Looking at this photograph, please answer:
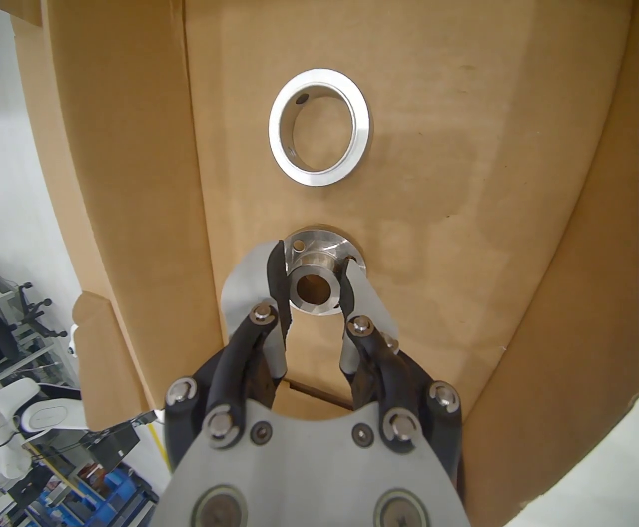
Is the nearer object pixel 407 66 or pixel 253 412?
pixel 253 412

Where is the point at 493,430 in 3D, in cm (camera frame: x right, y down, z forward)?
(10.3, 9.3, 12.7)

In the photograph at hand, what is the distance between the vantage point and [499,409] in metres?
0.127

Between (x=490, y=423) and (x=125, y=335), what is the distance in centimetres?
23.1

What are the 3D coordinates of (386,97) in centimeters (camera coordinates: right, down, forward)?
(3.4, -7.7, 10.5)

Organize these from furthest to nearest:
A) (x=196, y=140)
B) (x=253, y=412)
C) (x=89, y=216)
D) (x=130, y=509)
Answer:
(x=130, y=509) → (x=196, y=140) → (x=89, y=216) → (x=253, y=412)

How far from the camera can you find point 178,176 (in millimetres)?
142

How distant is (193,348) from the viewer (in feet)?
0.621

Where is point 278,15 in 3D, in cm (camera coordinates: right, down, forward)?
(-1.6, -11.9, 10.5)

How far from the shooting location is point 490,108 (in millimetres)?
93

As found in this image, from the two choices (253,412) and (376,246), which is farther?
(376,246)

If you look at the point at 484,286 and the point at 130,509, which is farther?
the point at 130,509

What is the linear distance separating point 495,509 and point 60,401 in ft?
5.383

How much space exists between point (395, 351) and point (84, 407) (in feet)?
0.863

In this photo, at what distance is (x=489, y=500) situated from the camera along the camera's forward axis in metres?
0.114

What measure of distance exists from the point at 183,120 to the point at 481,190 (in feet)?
0.533

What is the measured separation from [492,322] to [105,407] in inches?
11.45

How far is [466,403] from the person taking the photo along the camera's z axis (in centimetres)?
15.0

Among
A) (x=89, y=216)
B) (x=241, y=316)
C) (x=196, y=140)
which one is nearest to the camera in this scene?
(x=241, y=316)

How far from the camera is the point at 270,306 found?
0.089 meters

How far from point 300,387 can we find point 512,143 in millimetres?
208

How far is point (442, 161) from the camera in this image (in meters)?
0.107

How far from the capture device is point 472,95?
0.094m
